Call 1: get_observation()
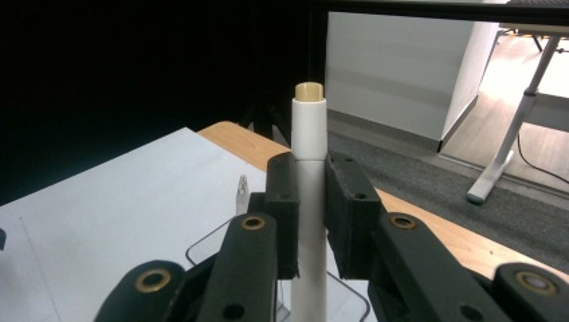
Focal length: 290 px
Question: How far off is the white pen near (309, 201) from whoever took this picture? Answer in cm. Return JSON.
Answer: {"result_cm": 9.9}

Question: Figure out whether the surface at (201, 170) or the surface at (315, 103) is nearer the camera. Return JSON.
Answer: {"result": "surface at (315, 103)"}

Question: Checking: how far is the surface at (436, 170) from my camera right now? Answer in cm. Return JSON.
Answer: {"result_cm": 147.2}

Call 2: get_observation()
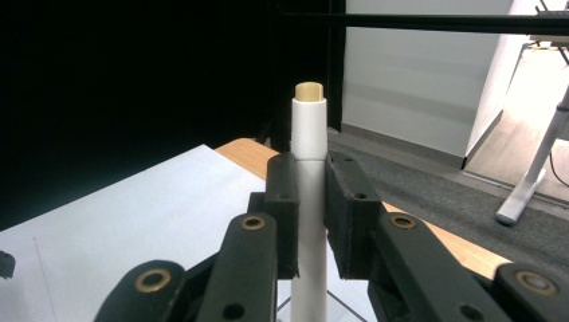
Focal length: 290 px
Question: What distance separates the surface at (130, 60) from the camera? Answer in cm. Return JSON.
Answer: {"result_cm": 84.7}

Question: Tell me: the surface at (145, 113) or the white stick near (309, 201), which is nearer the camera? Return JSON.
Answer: {"result": "white stick near (309, 201)"}

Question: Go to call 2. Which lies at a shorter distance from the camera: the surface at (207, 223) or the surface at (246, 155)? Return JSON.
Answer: {"result": "surface at (207, 223)"}

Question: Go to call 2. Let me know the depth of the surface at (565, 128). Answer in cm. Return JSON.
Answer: {"result_cm": 120.2}

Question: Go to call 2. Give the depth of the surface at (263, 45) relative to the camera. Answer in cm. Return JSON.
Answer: {"result_cm": 127.6}

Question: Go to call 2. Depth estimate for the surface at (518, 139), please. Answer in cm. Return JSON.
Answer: {"result_cm": 172.9}

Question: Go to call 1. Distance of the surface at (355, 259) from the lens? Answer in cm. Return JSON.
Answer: {"result_cm": 7.9}

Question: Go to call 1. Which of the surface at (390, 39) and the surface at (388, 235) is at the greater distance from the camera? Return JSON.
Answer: {"result": "surface at (390, 39)"}

